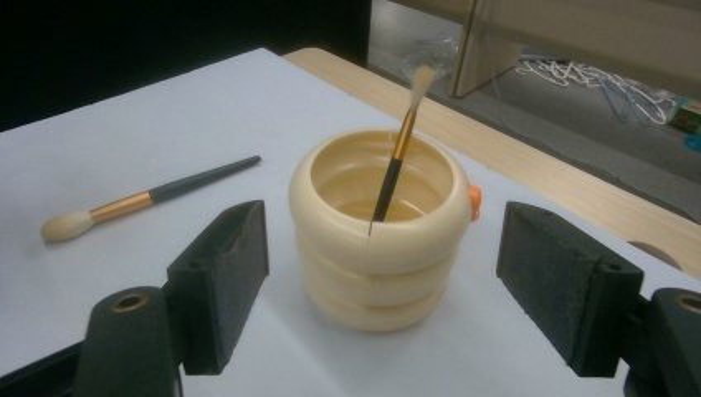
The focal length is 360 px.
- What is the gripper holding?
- The gripper is open and isn't holding anything.
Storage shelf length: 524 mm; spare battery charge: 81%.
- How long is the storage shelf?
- The storage shelf is 524 mm long.
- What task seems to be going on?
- Putting brushes into a cup
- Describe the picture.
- A cream ribbed cup with a brush standing in it sits on a white surface between two dark gripper jaws, with another brush lying to the left.
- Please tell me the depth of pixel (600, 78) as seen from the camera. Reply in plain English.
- Its depth is about 195.7 centimeters.
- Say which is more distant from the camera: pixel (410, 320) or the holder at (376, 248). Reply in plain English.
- Pixel (410, 320) is further away.
